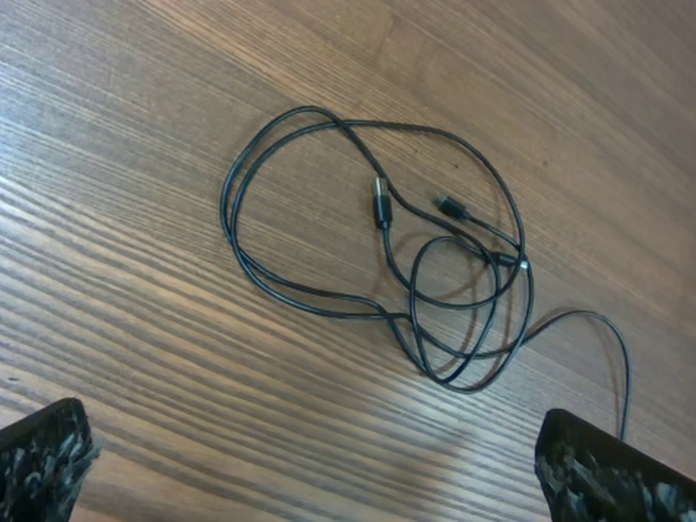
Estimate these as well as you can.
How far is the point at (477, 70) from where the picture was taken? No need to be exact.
37 cm
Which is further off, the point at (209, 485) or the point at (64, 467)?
the point at (209, 485)
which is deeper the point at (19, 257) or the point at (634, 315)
the point at (634, 315)
